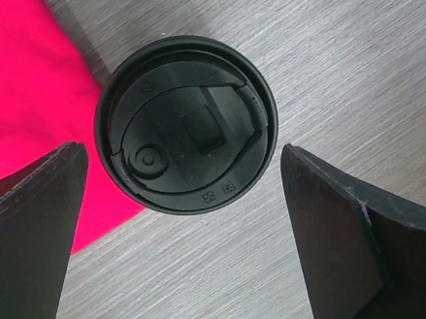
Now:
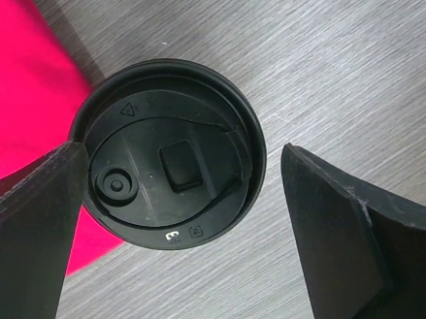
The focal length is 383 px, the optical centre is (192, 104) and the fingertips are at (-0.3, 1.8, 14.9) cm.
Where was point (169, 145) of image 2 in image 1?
[189, 111]
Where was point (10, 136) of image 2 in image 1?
[14, 120]
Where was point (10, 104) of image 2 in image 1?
[14, 89]
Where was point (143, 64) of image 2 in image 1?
[155, 43]
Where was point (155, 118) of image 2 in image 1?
[174, 89]
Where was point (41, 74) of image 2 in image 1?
[46, 59]
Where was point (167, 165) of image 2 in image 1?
[191, 130]
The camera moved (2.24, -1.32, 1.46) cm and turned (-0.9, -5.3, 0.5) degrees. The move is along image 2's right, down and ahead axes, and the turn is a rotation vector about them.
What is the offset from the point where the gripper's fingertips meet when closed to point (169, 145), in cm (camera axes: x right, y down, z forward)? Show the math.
In image 1: (189, 111)
Lens distortion: small
With the camera's turn undone = (189, 111) rotated by (0.9, 5.3, -0.5) degrees = (225, 105)
Parallax in x = 225 - 169 = 56 px
Pixels from centre = 225 - 192 = 33 px
Depth = (focal length × move right - pixels from centre × move ahead) / parallax = (383 × 2.24 - 33 × 1.46) / 56 = (857.92 - 48.18) / 56 = 809.74 / 56 = 14.5 cm
Right of the camera = (x - centre x) × depth / focal length = (169 - 192) × 14.5 / 383 = -0.9 cm
Down from the camera = (y - centre y) × depth / focal length = (145 - 104) × 14.5 / 383 = 1.6 cm
Offset = (right, down, depth) - fingertips = (-0.9, 1.6, 14.5) - (-0.3, 1.8, 14.9) = (-0.6, -0.2, -0.4) cm
Between the fingers? yes
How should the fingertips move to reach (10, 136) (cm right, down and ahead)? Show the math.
In image 1: (14, 120)
Lens distortion: small
With the camera's turn undone = (14, 120) rotated by (0.9, 5.3, -0.5) degrees = (56, 115)
Parallax in x = 56 - 10 = 46 px
Pixels from centre = 56 - 192 = -136 px
Depth = (focal length × move right - pixels from centre × move ahead) / parallax = (383 × 2.24 - (-136) × 1.46) / 46 = (857.92 - (-198.56)) / 46 = 1056.48 / 46 = 23.0 cm
Right of the camera = (x - centre x) × depth / focal length = (10 - 192) × 23.0 / 383 = -10.9 cm
Down from the camera = (y - centre y) × depth / focal length = (136 - 104) × 23.0 / 383 = 1.9 cm
Offset = (right, down, depth) - fingertips = (-10.9, 1.9, 23.0) - (-0.3, 1.8, 14.9) = (-10.6, 0.1, 8.1) cm
Between the fingers? no
